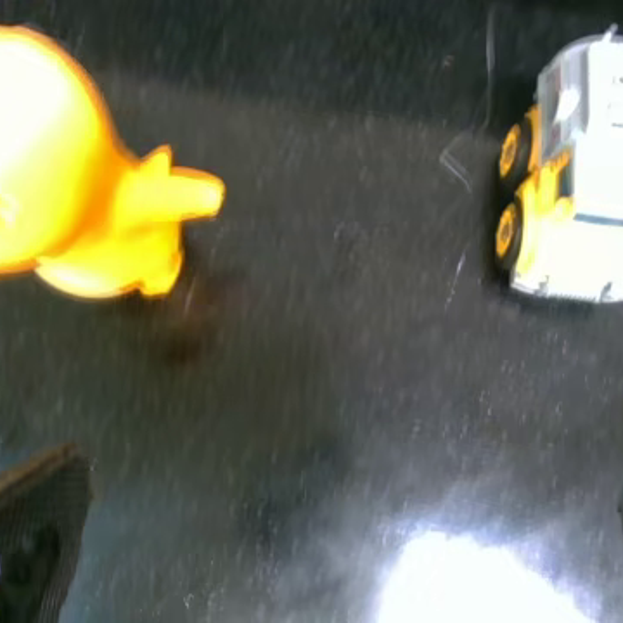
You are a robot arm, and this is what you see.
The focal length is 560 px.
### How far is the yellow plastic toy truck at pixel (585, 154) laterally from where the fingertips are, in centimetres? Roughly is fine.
The side offset from the fingertips to the yellow plastic toy truck at pixel (585, 154) works out to 10 centimetres right.

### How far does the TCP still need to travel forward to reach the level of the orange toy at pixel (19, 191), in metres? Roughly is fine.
The approach-axis offset between the TCP and the orange toy at pixel (19, 191) is 0.08 metres.

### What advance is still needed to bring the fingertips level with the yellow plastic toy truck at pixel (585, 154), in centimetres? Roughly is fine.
The fingertips would draw level with the yellow plastic toy truck at pixel (585, 154) after a forward move of 17 centimetres.

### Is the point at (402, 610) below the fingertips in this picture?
Yes.

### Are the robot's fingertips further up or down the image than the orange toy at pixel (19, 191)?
In the image, the robot's fingertips appear further down.

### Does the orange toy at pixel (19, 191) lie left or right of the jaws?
To reach the orange toy at pixel (19, 191), the hand has to go left.

